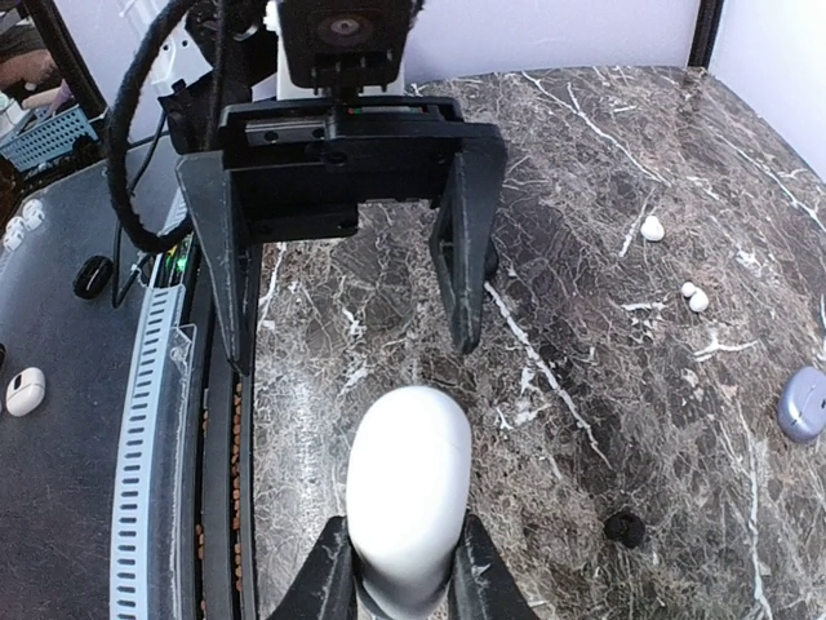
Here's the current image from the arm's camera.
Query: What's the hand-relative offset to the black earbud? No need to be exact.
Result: 14 cm to the right, 13 cm down and 9 cm forward, relative to the hand.
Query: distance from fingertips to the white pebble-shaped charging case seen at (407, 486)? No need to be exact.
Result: Distance is 3 cm.
